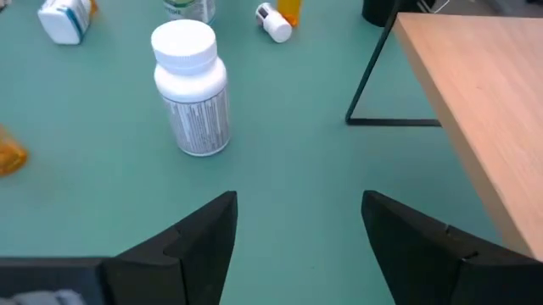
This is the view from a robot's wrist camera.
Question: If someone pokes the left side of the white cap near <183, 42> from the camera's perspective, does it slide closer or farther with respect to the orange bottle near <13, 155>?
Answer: farther

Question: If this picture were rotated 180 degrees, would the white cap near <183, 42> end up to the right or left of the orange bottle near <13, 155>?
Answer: left

